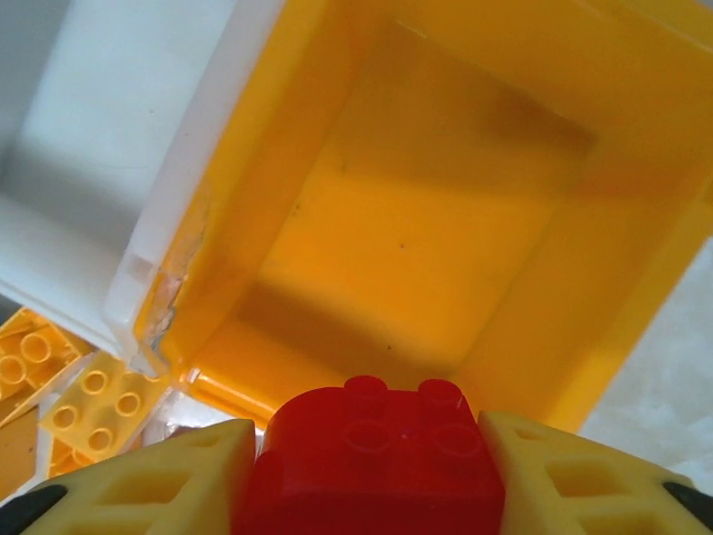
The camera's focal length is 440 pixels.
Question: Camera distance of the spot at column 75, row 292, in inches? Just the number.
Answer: 6.3

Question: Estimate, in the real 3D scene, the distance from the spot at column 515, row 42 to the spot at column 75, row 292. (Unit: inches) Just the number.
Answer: 7.0

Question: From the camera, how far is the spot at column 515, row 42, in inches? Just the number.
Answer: 5.7

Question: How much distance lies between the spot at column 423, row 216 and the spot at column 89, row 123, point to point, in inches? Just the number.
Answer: 5.9

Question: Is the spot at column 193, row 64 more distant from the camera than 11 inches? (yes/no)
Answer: No

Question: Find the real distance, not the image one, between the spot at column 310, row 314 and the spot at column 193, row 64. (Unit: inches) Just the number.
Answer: 4.6

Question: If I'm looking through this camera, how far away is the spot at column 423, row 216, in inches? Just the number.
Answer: 7.3

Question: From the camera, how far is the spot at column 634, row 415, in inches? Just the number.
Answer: 7.8

